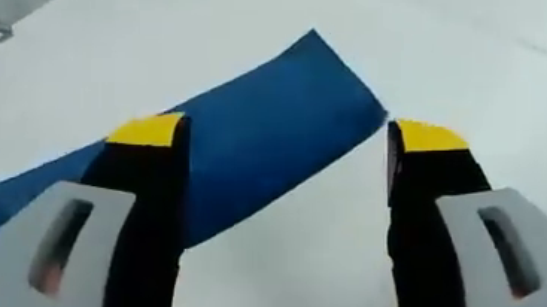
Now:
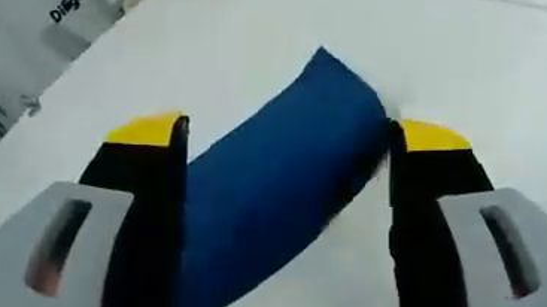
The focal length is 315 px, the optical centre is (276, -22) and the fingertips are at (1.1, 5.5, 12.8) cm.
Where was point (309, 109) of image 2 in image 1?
[294, 82]
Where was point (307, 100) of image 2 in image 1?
[294, 74]
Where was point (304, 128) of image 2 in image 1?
[289, 99]
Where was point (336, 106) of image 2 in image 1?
[322, 84]
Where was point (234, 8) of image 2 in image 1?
out of view
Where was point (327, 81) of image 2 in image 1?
[315, 61]
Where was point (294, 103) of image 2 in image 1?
[280, 74]
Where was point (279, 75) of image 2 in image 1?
[267, 46]
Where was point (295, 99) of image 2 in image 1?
[281, 70]
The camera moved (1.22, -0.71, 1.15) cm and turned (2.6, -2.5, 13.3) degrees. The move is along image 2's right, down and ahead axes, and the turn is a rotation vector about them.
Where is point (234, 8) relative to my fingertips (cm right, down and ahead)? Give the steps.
Match in image 1: out of view, so can't triangulate
Depth by eye ≈ 37.4 cm
Right of the camera = (x − centre x) × depth / focal length = (234 − 276) × 37.4 / 315 = -5.0 cm
Down from the camera = (y − centre y) × depth / focal length = (8 − (-22)) × 37.4 / 315 = 3.6 cm
Offset = (right, down, depth) − fingertips = (-5.0, 3.6, 37.4) − (1.1, 5.5, 12.8) = (-6.1, -1.9, 24.6) cm
Between the fingers? no
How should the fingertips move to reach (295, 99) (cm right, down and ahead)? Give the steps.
Match in image 1: (281, 70)
Lens distortion: small
Without the rotation = (281, 70) rotated by (-2.6, 2.5, -13.3) degrees = (318, 81)
Disparity in x = 318 − 295 = 23 px
Pixels from centre = 318 − 276 = 42 px
Depth = (focal length × move right − pixels from centre × move ahead) / disparity = (315 × 1.22 − 42 × 1.15) / 23 = (384.3 − 48.3) / 23 = 336 / 23 = 14.6 cm
Right of the camera ≈ 0.9 cm
Down from the camera ≈ 5.9 cm
Offset = (right, down, depth) − fingertips = (0.9, 5.9, 14.6) − (1.1, 5.5, 12.8) = (-0.2, 0.4, 1.8) cm
Between the fingers? no
